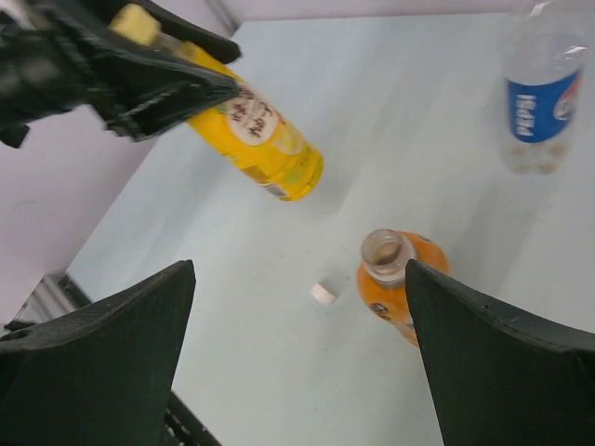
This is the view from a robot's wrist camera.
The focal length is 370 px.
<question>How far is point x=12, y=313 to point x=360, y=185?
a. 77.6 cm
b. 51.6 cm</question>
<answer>a. 77.6 cm</answer>
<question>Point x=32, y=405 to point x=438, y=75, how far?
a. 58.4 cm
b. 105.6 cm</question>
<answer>a. 58.4 cm</answer>
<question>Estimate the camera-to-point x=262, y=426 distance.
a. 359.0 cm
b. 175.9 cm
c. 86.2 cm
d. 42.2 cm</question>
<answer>d. 42.2 cm</answer>
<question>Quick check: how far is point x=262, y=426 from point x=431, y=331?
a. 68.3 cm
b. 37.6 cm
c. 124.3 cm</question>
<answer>b. 37.6 cm</answer>
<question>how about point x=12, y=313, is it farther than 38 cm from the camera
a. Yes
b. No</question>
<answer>a. Yes</answer>
